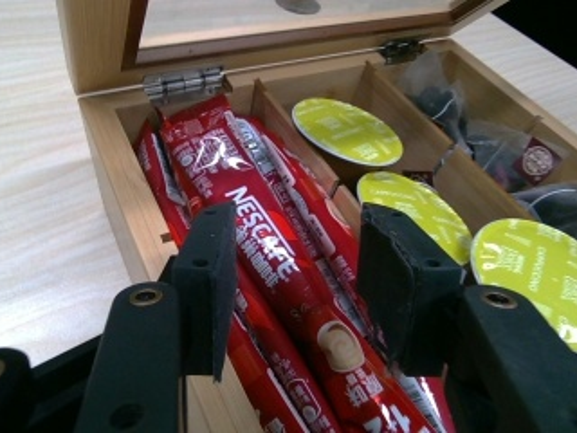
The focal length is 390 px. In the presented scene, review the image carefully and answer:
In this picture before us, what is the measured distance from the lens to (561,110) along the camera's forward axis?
383 millimetres

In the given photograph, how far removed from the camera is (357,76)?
0.217m

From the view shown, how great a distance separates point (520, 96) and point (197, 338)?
0.769 feet

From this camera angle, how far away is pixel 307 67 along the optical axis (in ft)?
0.655

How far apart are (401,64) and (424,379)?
182 mm

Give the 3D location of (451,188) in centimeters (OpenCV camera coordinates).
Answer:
(7.8, -1.3, 19.2)

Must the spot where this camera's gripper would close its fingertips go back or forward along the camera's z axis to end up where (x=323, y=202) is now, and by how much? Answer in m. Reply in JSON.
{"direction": "forward", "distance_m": 0.032}

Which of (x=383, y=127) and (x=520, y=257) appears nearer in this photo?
(x=520, y=257)

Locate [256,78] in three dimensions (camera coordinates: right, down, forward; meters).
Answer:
(-0.015, -0.066, 0.186)

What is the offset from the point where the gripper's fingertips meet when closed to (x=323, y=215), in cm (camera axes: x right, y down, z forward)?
(0.9, -0.8, 2.8)

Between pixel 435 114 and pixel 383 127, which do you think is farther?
pixel 435 114

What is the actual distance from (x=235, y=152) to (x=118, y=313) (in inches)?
3.66

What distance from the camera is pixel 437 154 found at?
7.68 inches

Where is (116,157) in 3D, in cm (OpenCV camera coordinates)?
(-6.3, -2.2, 14.0)

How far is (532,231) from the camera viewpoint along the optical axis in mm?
154

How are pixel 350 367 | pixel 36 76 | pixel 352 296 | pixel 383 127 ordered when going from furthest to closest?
pixel 36 76 > pixel 383 127 > pixel 352 296 > pixel 350 367

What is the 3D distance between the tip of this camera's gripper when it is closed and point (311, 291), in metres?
0.016

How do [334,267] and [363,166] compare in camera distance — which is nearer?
[334,267]

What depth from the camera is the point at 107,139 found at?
14.5 centimetres

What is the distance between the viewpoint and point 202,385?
0.326 feet

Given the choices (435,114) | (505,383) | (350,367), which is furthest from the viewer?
(435,114)

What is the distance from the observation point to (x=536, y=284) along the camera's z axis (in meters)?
0.137

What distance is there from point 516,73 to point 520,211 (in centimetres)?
31.8

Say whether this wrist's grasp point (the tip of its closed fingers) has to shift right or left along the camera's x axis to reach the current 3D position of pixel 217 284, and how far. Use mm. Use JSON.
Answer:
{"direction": "left", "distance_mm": 17}

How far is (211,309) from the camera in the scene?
7.5 centimetres

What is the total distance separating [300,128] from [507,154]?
0.386 feet

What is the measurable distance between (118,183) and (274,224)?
0.188 ft
